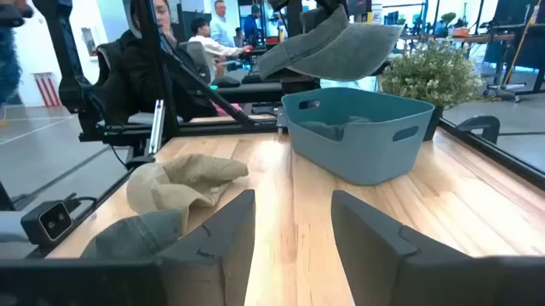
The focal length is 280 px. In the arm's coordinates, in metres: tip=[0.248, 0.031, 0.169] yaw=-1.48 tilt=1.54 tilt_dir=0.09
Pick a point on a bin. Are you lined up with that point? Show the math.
Bin: pixel (358, 127)
Where the gripper would land if lowered straight down: below the picture
Error right in the picture ≈ 0.116 m
Error up in the picture ≈ 0.303 m
Picture right, in the arm's axes = (cos(yaw), sin(yaw)) = (cos(-1.48), sin(-1.48)) = (0.091, -0.996)
Picture up, in the arm's axes = (-sin(yaw), cos(yaw)) = (0.996, 0.091)
Move = error right × picture right + error up × picture up = 0.116 × (0.091, -0.996) + 0.303 × (0.996, 0.091) = (0.312, -0.088) m
Target = tip + move = (0.248, 0.031) + (0.312, -0.088) = (0.560, -0.057) m
Length of the move = √(0.312² + (-0.088)²) = 0.324 m
Lined up (within 0.02 m)? 0.324 ≥ 0.02, so no
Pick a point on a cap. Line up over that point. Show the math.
Cap: pixel (332, 42)
Where the gripper would land if lowered straight down: below the picture
Error right in the picture ≈ 0.087 m
Error up in the picture ≈ 0.364 m
Picture right, in the arm's axes = (cos(yaw), sin(yaw)) = (cos(-1.48), sin(-1.48)) = (0.091, -0.996)
Picture up, in the arm's axes = (-sin(yaw), cos(yaw)) = (0.996, 0.091)
Move = error right × picture right + error up × picture up = 0.087 × (0.091, -0.996) + 0.364 × (0.996, 0.091) = (0.370, -0.054) m
Target = tip + move = (0.248, 0.031) + (0.370, -0.054) = (0.618, -0.023) m
Length of the move = √(0.370² + (-0.054)²) = 0.374 m
Lined up before moving (within 0.02 m)? 0.374 ≥ 0.02, so no
